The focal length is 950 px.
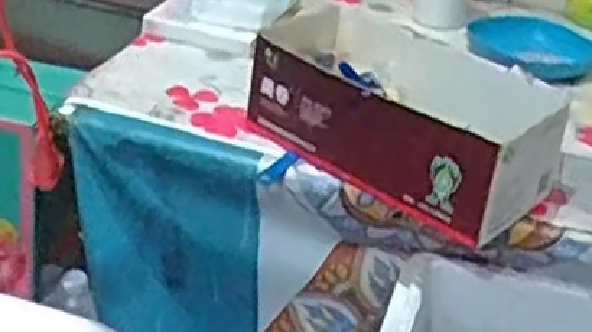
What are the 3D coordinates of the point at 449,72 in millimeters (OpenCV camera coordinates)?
(134, -82, 837)

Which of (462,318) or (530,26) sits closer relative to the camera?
(462,318)

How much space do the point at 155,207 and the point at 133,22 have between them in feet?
1.00

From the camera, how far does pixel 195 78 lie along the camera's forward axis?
3.166 ft

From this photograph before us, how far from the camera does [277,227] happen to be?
0.87 meters

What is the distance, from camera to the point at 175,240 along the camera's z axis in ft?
2.92

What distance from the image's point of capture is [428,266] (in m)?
0.85

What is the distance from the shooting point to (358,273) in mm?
884

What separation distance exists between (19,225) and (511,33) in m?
0.59

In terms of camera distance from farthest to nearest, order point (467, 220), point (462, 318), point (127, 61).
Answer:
point (127, 61)
point (462, 318)
point (467, 220)

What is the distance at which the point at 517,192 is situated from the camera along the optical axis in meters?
0.74

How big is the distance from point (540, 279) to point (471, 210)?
0.395 feet

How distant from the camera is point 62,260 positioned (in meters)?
1.14

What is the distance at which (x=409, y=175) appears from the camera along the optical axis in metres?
0.77

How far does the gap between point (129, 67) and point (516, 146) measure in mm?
433

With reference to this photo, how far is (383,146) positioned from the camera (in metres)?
0.76

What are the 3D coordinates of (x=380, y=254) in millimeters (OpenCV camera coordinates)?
(76, 80, 868)

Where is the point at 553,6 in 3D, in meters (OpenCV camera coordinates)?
(0.341, -0.211, 1.267)

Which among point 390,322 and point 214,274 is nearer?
point 390,322

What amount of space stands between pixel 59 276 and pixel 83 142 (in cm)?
33.7

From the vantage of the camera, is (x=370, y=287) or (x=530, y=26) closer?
(x=370, y=287)

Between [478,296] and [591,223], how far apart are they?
12.1cm

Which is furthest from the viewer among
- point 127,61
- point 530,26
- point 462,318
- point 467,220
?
point 530,26
